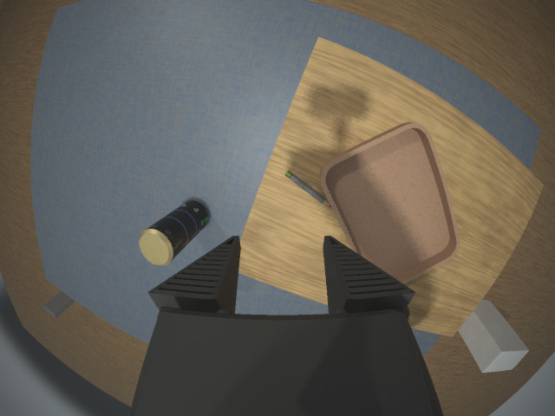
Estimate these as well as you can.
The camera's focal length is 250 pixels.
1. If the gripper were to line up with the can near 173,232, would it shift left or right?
Left.
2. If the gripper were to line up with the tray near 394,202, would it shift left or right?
Right.
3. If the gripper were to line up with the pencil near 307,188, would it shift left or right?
Right.
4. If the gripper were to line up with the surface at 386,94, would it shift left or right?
Right.
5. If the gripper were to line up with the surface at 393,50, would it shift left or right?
Right.
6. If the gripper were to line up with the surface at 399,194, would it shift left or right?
Right.
